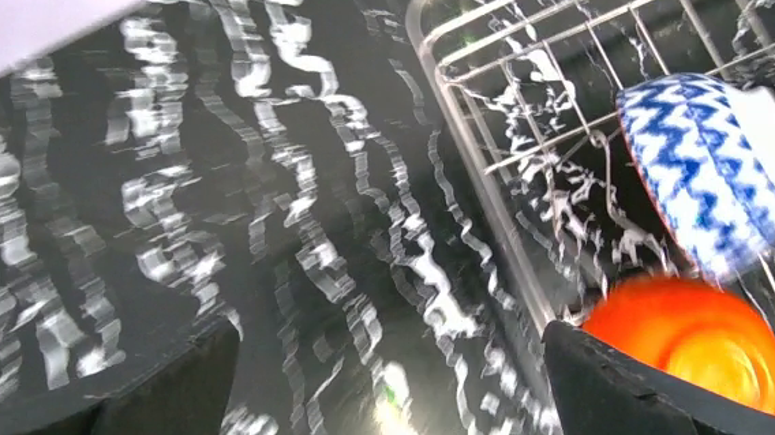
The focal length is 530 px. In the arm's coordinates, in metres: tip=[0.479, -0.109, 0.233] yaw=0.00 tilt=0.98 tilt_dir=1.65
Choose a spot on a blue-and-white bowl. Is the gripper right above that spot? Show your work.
Blue-and-white bowl: at (722, 162)
Spot straight below the gripper: (430, 323)
Error right in the picture ≈ 0.134 m
Error up in the picture ≈ 0.072 m
Picture right, in the arm's axes = (cos(yaw), sin(yaw)) = (cos(0.00), sin(0.00)) = (1.000, 0.000)
Picture up, in the arm's axes = (-sin(yaw), cos(yaw)) = (0.000, 1.000)
Move = error right × picture right + error up × picture up = 0.134 × (1.000, 0.000) + 0.072 × (0.000, 1.000) = (0.134, 0.072) m
Goal = tip + move = (0.479, -0.109) + (0.134, 0.072) = (0.613, -0.037) m
Length of the move = √(0.134² + 0.072²) = 0.152 m
Lined up (within 0.02 m)? 0.152 ≥ 0.02, so no
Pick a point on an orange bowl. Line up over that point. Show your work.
Orange bowl: at (684, 326)
Spot straight below the gripper: (430, 323)
Error right in the picture ≈ 0.133 m
Error up in the picture ≈ 0.001 m
Picture right, in the arm's axes = (cos(yaw), sin(yaw)) = (cos(0.00), sin(0.00)) = (1.000, 0.000)
Picture up, in the arm's axes = (-sin(yaw), cos(yaw)) = (0.000, 1.000)
Move = error right × picture right + error up × picture up = 0.133 × (1.000, 0.000) + 0.001 × (0.000, 1.000) = (0.133, 0.001) m
Goal = tip + move = (0.479, -0.109) + (0.133, 0.001) = (0.612, -0.108) m
Length of the move = √(0.133² + 0.001²) = 0.133 m
Lined up to begin with (within 0.02 m)? 0.133 ≥ 0.02, so no
